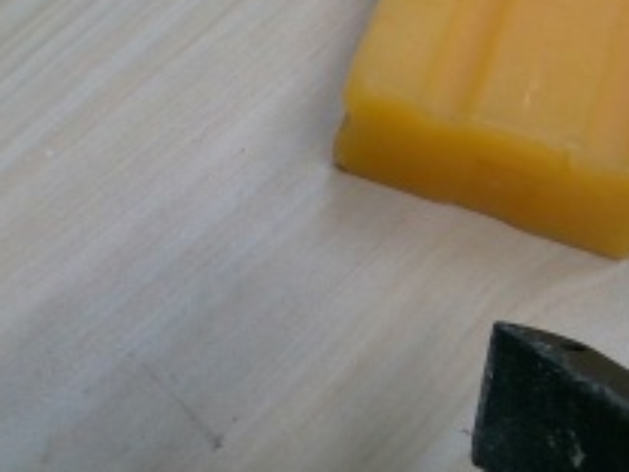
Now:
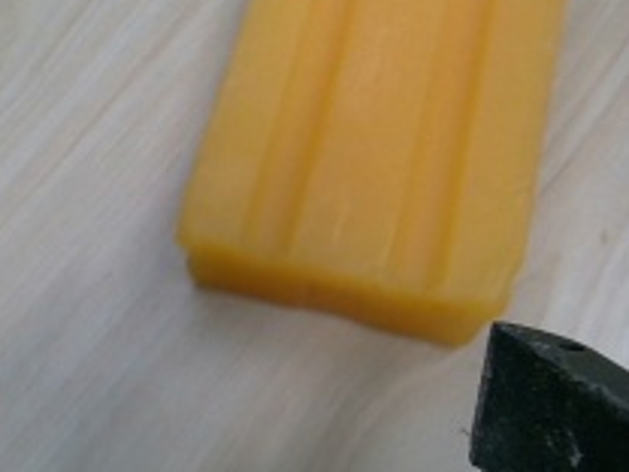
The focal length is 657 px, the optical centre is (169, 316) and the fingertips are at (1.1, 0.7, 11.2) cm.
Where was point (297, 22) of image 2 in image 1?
out of view
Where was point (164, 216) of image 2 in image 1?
[307, 99]
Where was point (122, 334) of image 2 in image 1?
[253, 209]
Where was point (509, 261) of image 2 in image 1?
out of view
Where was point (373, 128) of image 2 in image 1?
[572, 0]
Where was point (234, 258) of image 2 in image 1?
[405, 119]
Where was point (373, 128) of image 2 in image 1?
[571, 0]
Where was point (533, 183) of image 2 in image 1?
out of view
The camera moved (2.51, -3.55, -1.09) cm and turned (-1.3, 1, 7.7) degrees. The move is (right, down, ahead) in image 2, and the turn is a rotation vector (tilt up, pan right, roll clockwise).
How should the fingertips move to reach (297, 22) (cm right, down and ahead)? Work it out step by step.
Match in image 1: out of view, so can't triangulate
Estimated depth ≈ 15.3 cm
Right of the camera = (x - centre x) × depth / focal length = (297 - 169) × 15.3 / 657 = 3.0 cm
Down from the camera = (y - centre y) × depth / focal length = (22 - 316) × 15.3 / 657 = -6.8 cm
From the fingertips = (right, down, depth) - fingertips = (3.0, -6.8, 15.3) - (1.1, 0.7, 11.2) = (1.9, -7.5, 4.1) cm
Would the fingertips close on that exact spot? no
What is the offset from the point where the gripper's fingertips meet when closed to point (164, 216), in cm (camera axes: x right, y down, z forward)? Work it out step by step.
Match in image 1: (307, 99)
Lens distortion: small
With the camera's turn undone = (307, 99) rotated by (1.3, -1, -7.7) degrees = (265, 67)
Shift in y = 67 - 216 = -149 px
Pixels from centre = 67 - 316 = -249 px
Depth = (focal length × move down - pixels from centre × move ahead) / shift = (657 × (-3.55) - (-249) × (-1.09)) / (-149) = (-2332.35 - 271.41) / (-149) = -2603.76 / (-149) = 17.5 cm
Right of the camera = (x - centre x) × depth / focal length = (164 - 169) × 17.5 / 657 = -0.1 cm
Down from the camera = (y - centre y) × depth / focal length = (216 - 316) × 17.5 / 657 = -2.7 cm
From the fingertips = (right, down, depth) - fingertips = (-0.1, -2.7, 17.5) - (1.1, 0.7, 11.2) = (-1.2, -3.4, 6.3) cm
Would the fingertips close on that exact spot? no
